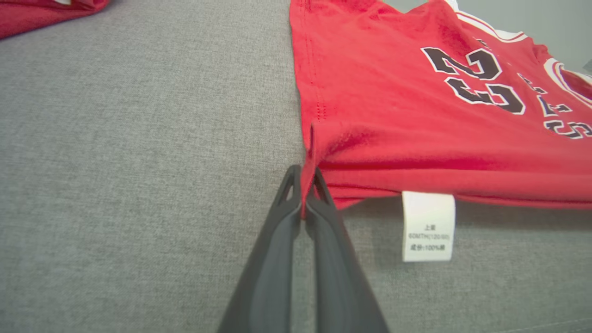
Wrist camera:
[request] What depth does the camera see the surface at (448,95) at?
[reply] The camera is 198 mm from the surface at (448,95).
[request] What's the camera depth reading for the surface at (279,71)?
[reply] Somewhere near 179 mm.
[request] What's the distance to the surface at (405,64) from the camera position?
[reply] About 218 mm.
